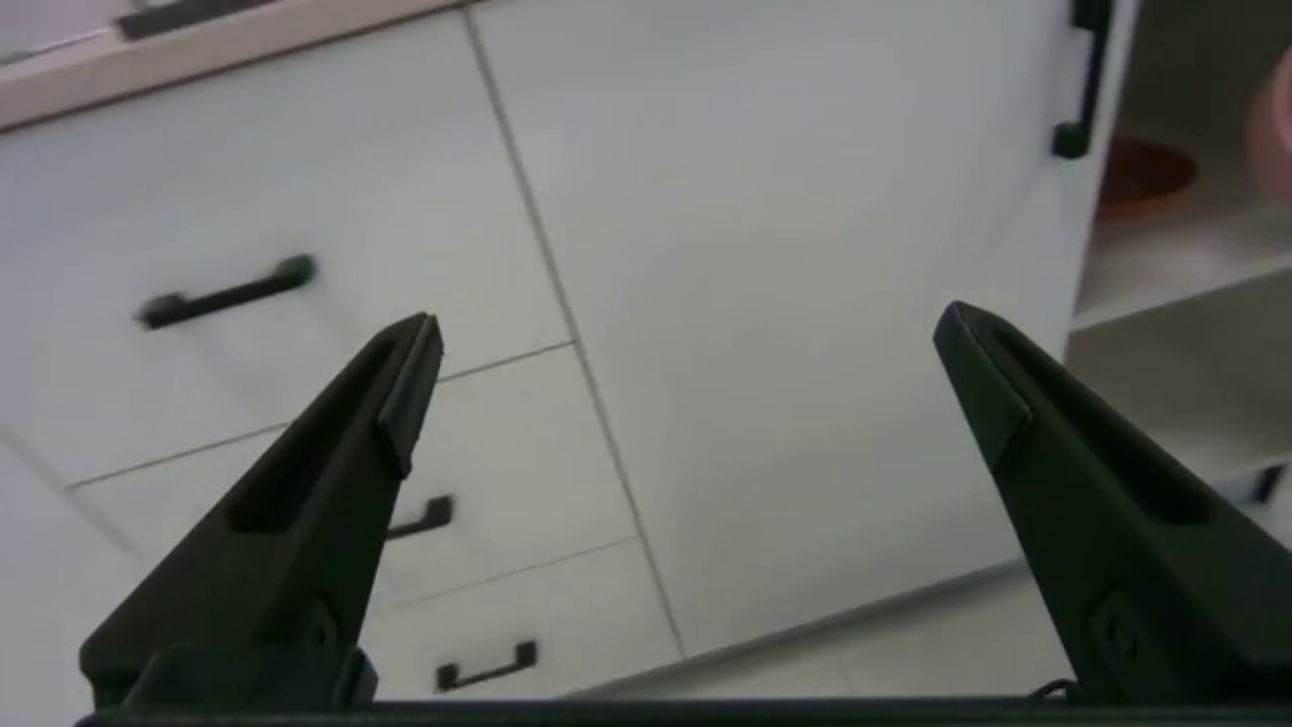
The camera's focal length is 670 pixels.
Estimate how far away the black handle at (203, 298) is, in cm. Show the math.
Physical size ≈ 10.8 cm
Endpoints: (138, 318), (316, 266)
Size in the image = √((316 - 138)² + (318 - 266)²) = 185 px
Depth = focal length × physical size / size in the image = 670 × 10.8 / 185 = 39.1 cm
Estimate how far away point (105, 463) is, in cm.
47.6
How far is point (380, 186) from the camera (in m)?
0.39
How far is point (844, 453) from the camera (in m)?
0.58
